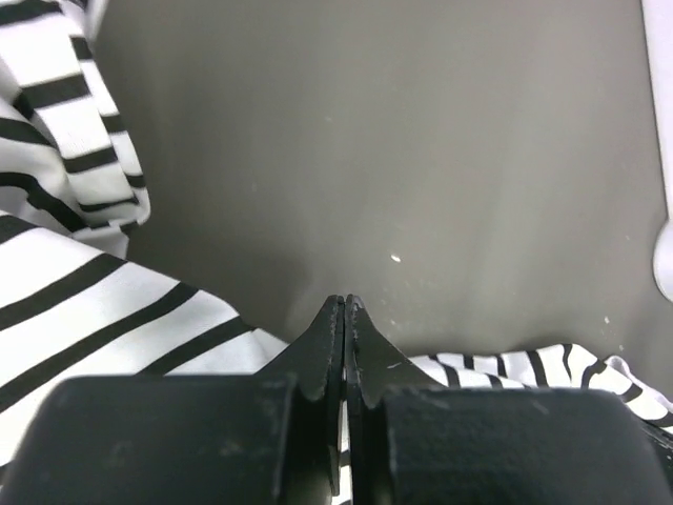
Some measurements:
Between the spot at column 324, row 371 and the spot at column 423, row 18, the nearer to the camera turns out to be the spot at column 324, row 371.
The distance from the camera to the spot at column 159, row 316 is 5 inches.
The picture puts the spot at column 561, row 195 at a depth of 8 inches.
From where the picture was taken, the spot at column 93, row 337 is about 5 inches away.
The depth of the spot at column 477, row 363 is 8 inches.
